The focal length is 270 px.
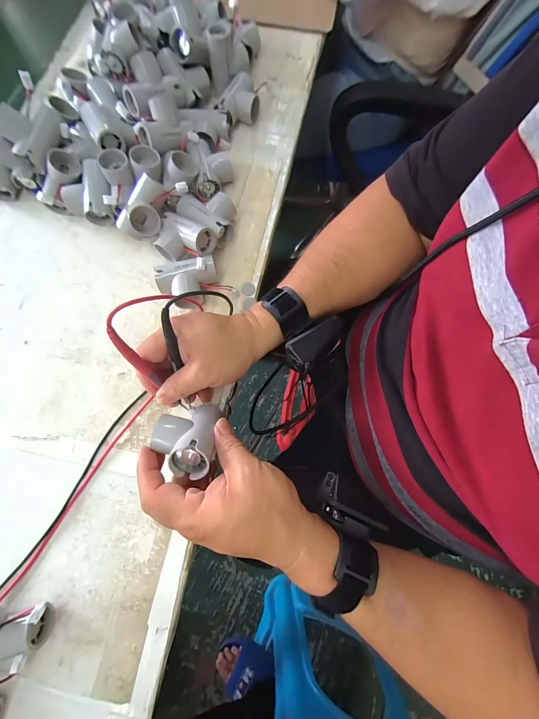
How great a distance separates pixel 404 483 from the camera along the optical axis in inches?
10.49

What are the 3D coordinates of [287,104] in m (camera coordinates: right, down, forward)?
(0.029, -0.405, 0.436)

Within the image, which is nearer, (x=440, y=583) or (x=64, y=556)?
(x=440, y=583)

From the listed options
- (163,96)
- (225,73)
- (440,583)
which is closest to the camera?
(440,583)

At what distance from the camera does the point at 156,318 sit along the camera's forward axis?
1.150 ft

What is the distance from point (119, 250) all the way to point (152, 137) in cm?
15.2

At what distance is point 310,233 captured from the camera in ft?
3.710

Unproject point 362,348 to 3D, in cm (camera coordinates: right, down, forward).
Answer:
(10.6, -1.2, 31.2)

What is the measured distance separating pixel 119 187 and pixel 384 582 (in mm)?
524

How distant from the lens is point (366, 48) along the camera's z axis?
2.035 feet

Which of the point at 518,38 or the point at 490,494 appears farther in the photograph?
the point at 518,38

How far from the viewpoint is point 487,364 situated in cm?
18.7

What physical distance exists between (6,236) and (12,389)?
220 mm

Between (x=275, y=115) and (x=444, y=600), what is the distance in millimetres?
628

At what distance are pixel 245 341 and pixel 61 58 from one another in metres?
0.637

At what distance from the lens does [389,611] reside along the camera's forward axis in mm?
210

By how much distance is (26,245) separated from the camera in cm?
37.3

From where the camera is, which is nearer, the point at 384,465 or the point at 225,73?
the point at 384,465

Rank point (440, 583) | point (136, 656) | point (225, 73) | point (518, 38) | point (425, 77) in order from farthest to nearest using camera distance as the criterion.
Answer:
point (425, 77), point (518, 38), point (225, 73), point (136, 656), point (440, 583)

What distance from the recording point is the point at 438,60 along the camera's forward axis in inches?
23.80

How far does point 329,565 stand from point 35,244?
19.97 inches

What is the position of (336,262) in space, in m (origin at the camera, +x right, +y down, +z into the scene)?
(0.068, -0.099, 0.280)

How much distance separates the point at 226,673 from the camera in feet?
2.333
